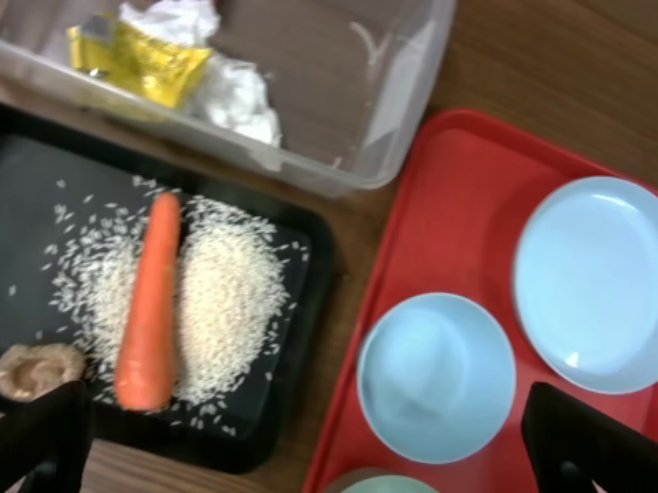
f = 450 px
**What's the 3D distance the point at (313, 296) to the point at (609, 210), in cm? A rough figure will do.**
29 cm.

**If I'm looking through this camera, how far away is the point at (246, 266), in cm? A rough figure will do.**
34 cm.

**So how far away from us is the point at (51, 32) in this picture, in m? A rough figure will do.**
0.33 m.

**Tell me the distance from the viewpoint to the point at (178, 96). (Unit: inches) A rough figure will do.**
11 in.

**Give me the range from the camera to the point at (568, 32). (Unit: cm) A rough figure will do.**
43 cm.

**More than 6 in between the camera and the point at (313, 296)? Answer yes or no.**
Yes.

